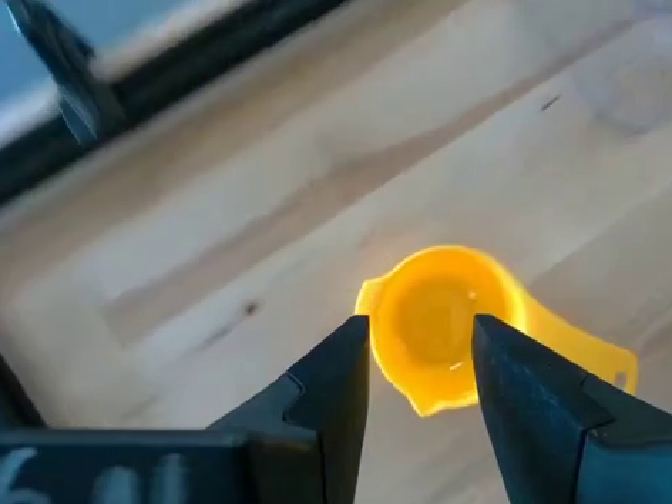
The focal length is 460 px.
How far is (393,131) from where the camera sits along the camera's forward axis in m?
0.247

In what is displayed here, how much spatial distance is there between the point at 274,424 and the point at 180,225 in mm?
205

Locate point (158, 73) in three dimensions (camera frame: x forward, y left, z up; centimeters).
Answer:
(24.0, 8.8, 8.9)

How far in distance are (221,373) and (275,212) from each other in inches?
3.43

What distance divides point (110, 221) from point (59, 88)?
2.55 inches

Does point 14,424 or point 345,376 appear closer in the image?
point 345,376

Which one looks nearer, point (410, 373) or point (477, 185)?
point (410, 373)

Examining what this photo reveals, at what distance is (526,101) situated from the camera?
24.6 centimetres

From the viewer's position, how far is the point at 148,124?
0.251 metres

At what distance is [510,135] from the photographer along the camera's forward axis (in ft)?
0.804

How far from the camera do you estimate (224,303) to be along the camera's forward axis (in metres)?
0.244

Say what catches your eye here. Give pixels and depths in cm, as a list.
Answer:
- yellow cup (443,339): 23.6 cm

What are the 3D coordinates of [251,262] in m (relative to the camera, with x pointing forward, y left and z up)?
(0.245, 0.043, -0.006)

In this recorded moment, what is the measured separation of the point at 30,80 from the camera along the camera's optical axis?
0.255 m

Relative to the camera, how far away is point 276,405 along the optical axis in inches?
2.54

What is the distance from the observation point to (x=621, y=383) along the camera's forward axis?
0.210 metres

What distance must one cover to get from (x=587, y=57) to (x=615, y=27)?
2.6 centimetres

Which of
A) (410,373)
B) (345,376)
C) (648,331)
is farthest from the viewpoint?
(648,331)
